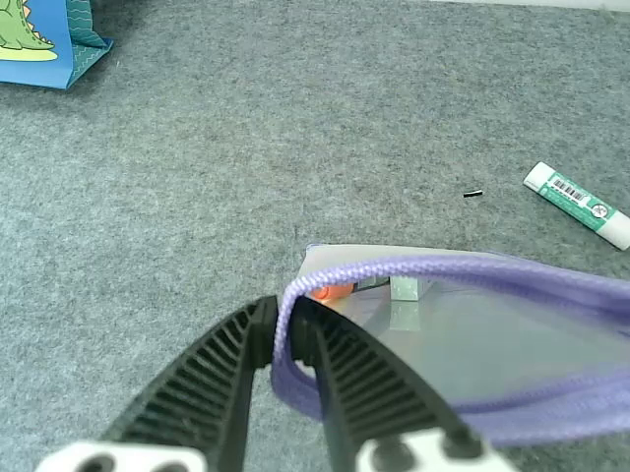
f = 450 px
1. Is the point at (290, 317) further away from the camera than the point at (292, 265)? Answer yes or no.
No
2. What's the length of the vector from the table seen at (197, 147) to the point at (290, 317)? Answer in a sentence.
The Euclidean distance from the table seen at (197, 147) to the point at (290, 317) measures 19 cm.
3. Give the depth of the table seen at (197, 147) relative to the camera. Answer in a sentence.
The picture puts the table seen at (197, 147) at a depth of 29 cm.
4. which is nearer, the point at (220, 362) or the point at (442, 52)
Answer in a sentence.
The nearer to the camera, of the point at (220, 362) and the point at (442, 52), is the point at (220, 362).
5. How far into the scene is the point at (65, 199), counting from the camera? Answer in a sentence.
The camera sees the point at (65, 199) at a depth of 27 cm.
